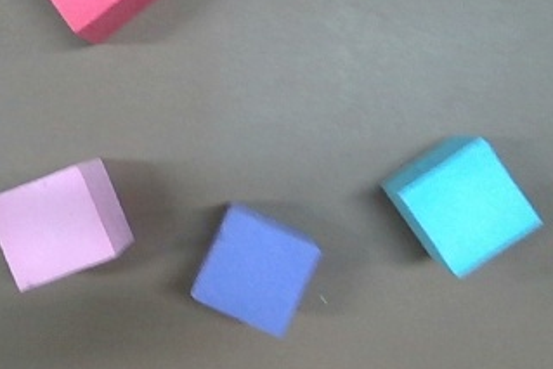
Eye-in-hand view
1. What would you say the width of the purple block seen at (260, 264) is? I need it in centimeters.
6.0
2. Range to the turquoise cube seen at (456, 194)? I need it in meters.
0.389
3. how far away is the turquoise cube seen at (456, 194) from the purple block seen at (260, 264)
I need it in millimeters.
121
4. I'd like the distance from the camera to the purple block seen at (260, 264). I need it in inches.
15.6
